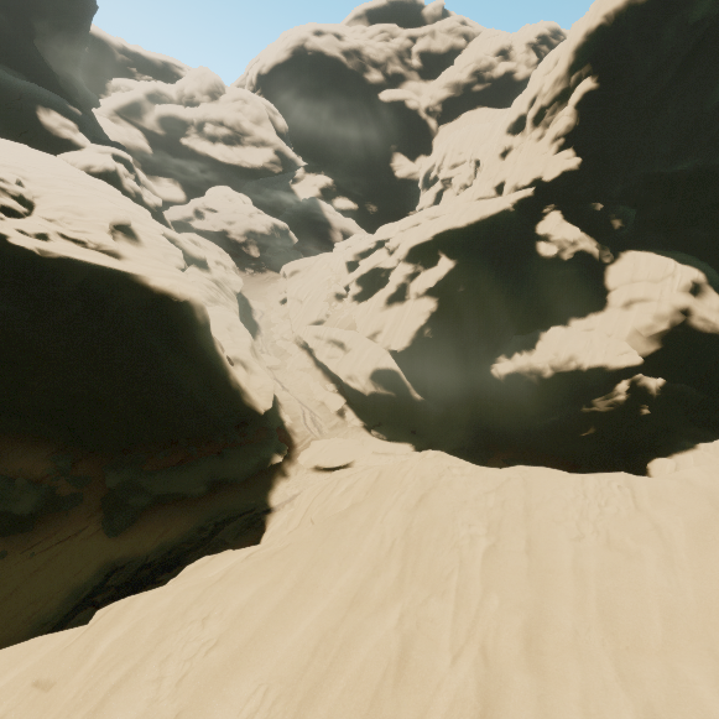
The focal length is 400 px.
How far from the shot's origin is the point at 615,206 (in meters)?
32.2

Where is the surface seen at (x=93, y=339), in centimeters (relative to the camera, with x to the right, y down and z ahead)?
(-1271, -96, 1933)

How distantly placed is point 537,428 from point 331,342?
18.7 meters

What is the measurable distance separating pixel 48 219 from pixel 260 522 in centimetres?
1890

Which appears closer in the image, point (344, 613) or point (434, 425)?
point (344, 613)

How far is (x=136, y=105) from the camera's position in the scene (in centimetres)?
7864

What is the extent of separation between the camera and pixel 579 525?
1025cm

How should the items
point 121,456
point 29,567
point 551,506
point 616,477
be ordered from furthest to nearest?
point 121,456
point 29,567
point 616,477
point 551,506

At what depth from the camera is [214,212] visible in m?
58.3

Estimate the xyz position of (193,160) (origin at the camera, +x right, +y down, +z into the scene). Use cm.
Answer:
(-3219, -3890, 7803)

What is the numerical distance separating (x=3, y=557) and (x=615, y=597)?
22.9 m

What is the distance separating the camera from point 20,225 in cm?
1815

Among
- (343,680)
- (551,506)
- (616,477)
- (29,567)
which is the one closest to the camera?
(343,680)

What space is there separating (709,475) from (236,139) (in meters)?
85.5

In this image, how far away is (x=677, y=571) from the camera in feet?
27.0

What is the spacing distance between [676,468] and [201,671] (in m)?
28.0

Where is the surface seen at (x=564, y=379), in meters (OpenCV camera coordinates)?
(14.72, 1.39, 27.90)

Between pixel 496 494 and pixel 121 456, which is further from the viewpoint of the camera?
pixel 121 456

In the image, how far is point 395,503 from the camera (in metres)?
11.4

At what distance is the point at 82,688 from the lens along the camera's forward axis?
760 centimetres

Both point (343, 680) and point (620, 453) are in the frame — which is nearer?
point (343, 680)

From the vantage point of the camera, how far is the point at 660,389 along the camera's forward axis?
26.3 metres

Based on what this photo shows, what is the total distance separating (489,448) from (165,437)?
24.0 meters
